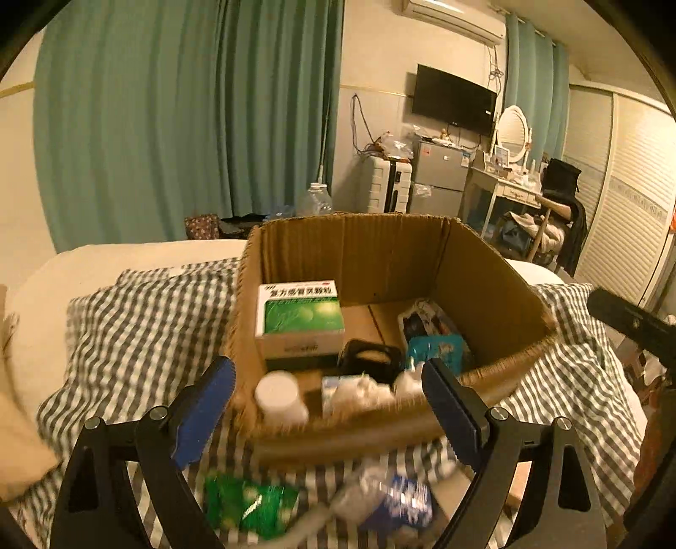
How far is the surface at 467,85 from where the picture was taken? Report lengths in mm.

roughly 1327 millimetres

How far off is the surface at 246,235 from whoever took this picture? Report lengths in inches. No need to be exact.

roughly 68 inches

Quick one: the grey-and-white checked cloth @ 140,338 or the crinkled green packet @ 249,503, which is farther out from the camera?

the grey-and-white checked cloth

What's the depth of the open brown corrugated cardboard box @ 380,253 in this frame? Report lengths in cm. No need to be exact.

roughly 34 centimetres

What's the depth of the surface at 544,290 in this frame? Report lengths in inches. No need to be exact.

roughly 15 inches

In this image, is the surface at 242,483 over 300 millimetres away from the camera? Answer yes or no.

no

